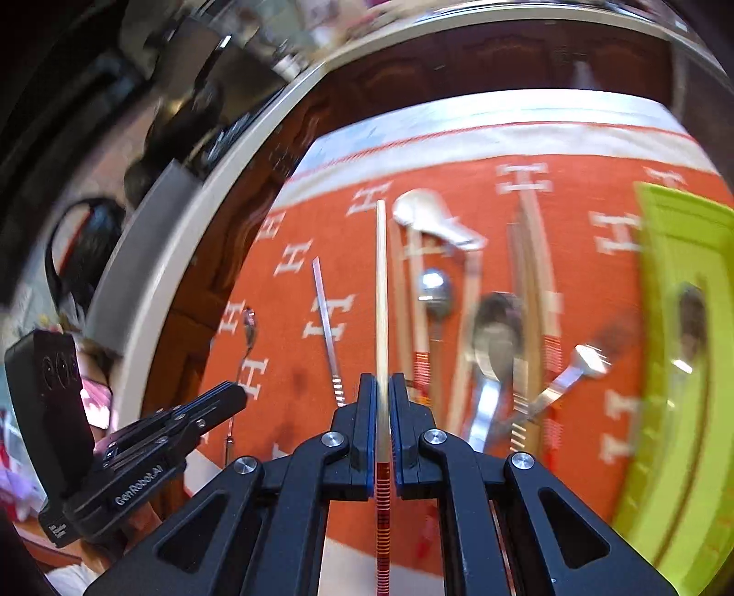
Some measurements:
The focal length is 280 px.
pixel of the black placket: can't see any black placket
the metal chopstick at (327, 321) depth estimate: 26 cm
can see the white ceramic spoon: YES
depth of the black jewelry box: not in frame
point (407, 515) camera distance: 16 cm
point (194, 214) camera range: 39 cm
